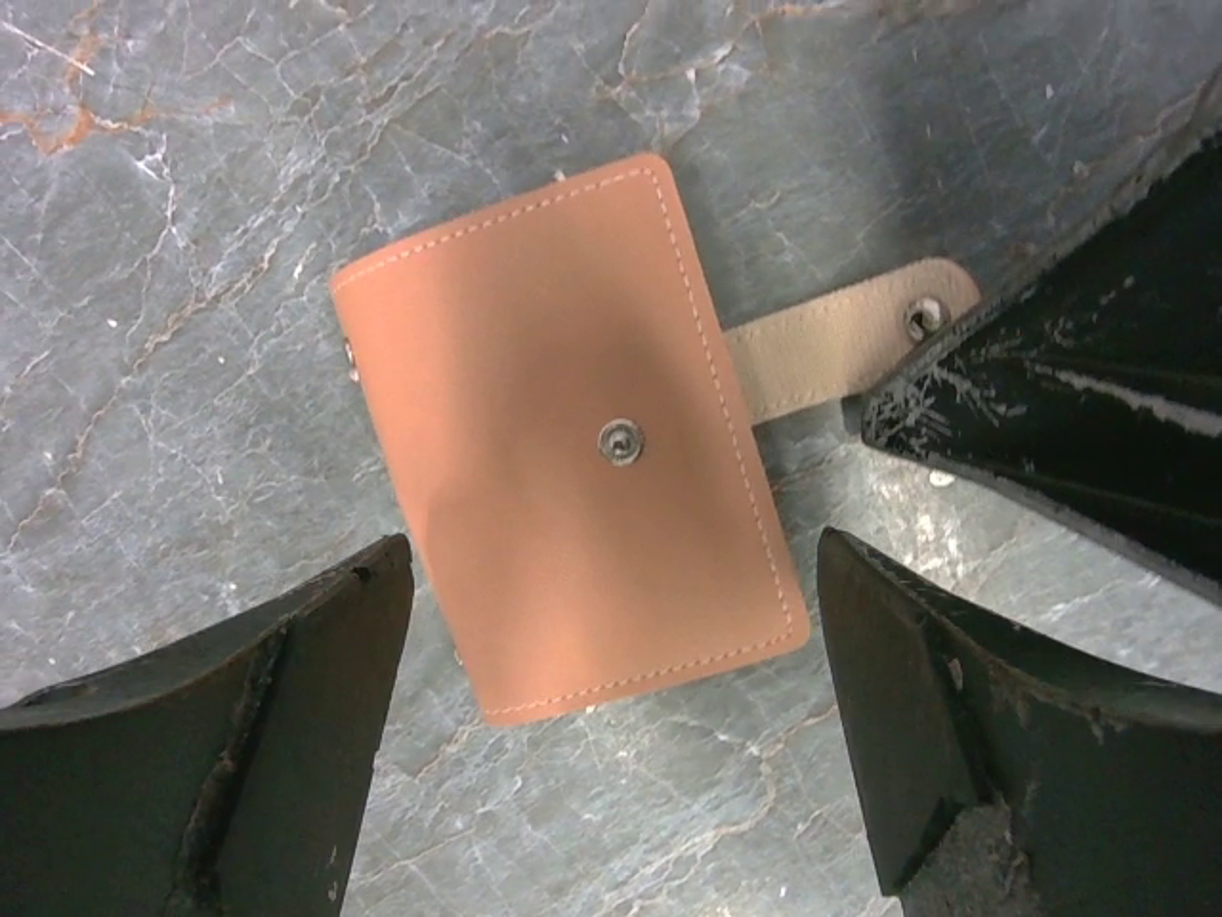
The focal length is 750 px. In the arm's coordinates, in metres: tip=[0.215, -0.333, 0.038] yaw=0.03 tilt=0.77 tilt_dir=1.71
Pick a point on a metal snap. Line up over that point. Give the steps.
Metal snap: at (621, 440)
Going straight down, the gripper lands at: (615, 553)
Offset right in the picture ≈ 0.002 m
Offset up in the picture ≈ 0.024 m
Picture right, in the arm's axes = (cos(yaw), sin(yaw)) = (cos(0.03), sin(0.03)) = (1.000, 0.030)
Picture up, in the arm's axes = (-sin(yaw), cos(yaw)) = (-0.030, 1.000)
Move = offset right × picture right + offset up × picture up = 0.002 × (1.000, 0.030) + 0.024 × (-0.030, 1.000) = (0.001, 0.024) m
Goal = tip + move = (0.215, -0.333) + (0.001, 0.024) = (0.216, -0.309) m
Length of the move = √(0.001² + 0.024²) = 0.024 m
Lined up before the move (within 0.02 m)? 0.024 ≥ 0.02, so no
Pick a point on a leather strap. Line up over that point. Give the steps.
Leather strap: at (825, 348)
Going straight down, the gripper lands at: (615, 553)
Offset right in the picture ≈ 0.044 m
Offset up in the picture ≈ 0.043 m
Picture right, in the arm's axes = (cos(yaw), sin(yaw)) = (cos(0.03), sin(0.03)) = (1.000, 0.030)
Picture up, in the arm's axes = (-sin(yaw), cos(yaw)) = (-0.030, 1.000)
Move = offset right × picture right + offset up × picture up = 0.044 × (1.000, 0.030) + 0.043 × (-0.030, 1.000) = (0.043, 0.044) m
Goal = tip + move = (0.215, -0.333) + (0.043, 0.044) = (0.258, -0.289) m
Length of the move = √(0.043² + 0.044²) = 0.062 m
Lined up before the move (within 0.02 m)? 0.062 ≥ 0.02, so no
